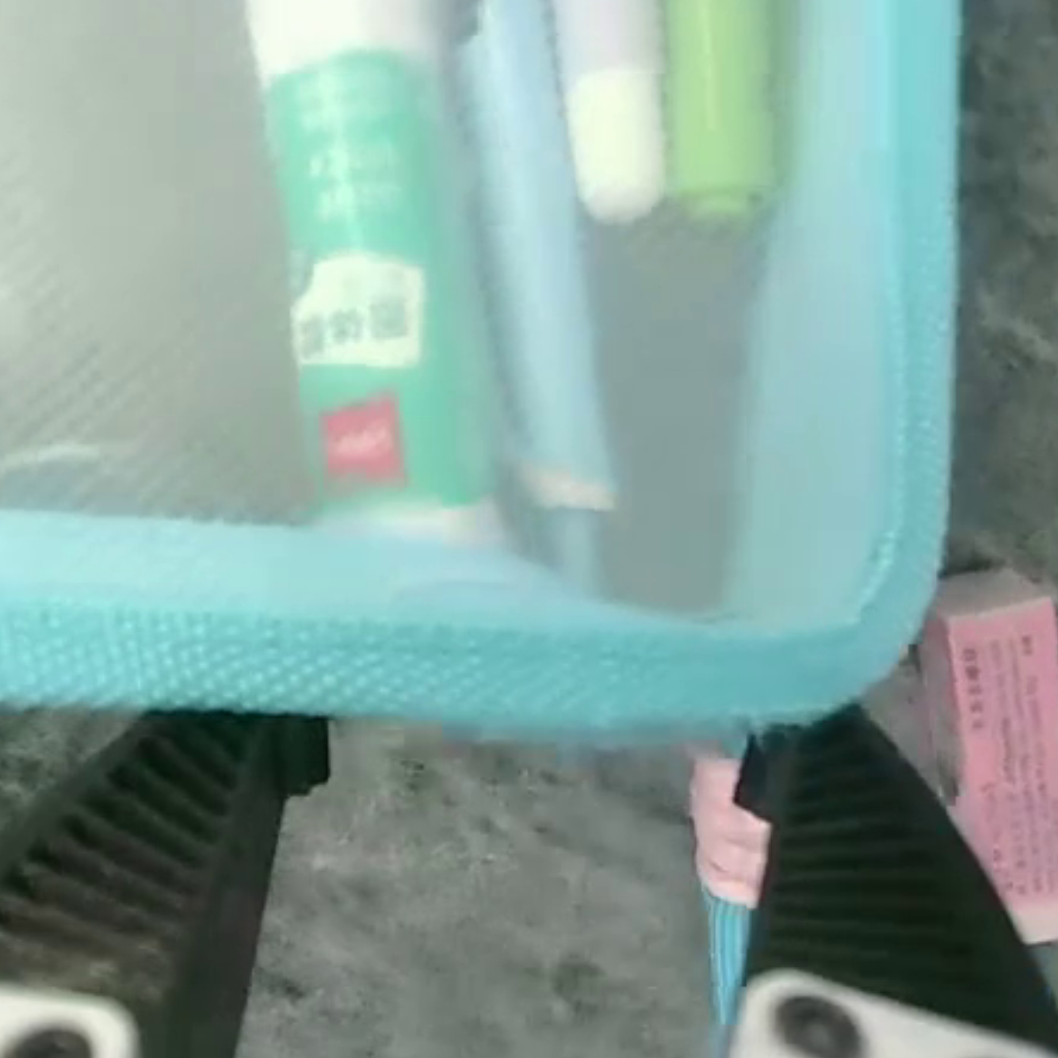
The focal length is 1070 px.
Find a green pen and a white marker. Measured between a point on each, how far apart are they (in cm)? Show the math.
Green pen: at (719, 63), depth ≈ 14.4 cm
White marker: at (605, 63), depth ≈ 14.4 cm
Offset across the image ≈ 1.5 cm
Depth offset = 14.4 − 14.4 = 0.0 cm
Total distance = √(offset across the image² + depth offset²) = √(1.5² + 0.0²) = 1.5 cm
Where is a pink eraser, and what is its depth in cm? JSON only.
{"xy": [1004, 728], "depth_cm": 16.3}
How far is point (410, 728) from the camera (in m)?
0.18
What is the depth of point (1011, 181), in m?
0.16
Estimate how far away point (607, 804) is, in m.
0.18
